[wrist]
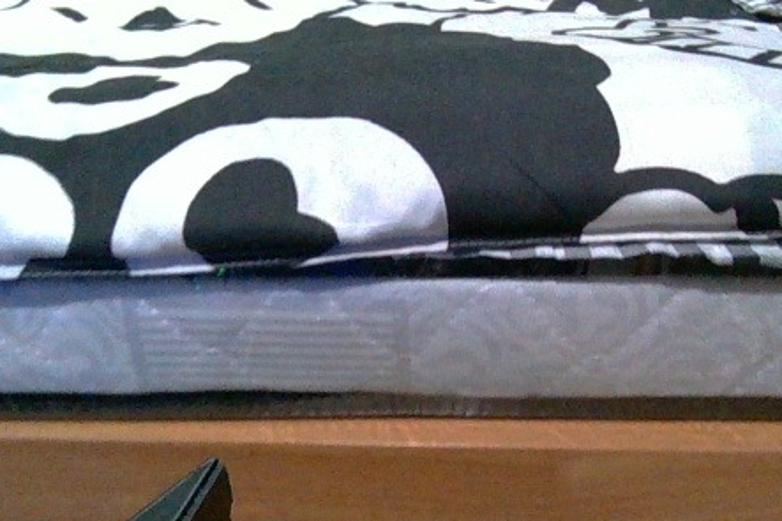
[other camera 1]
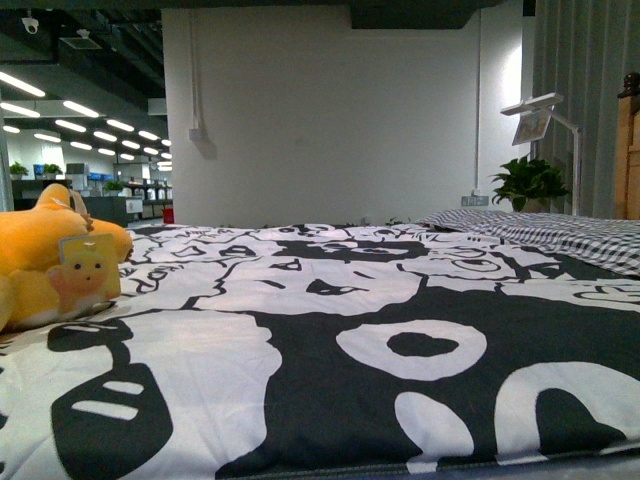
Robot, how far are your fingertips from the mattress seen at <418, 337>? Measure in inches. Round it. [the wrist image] 6
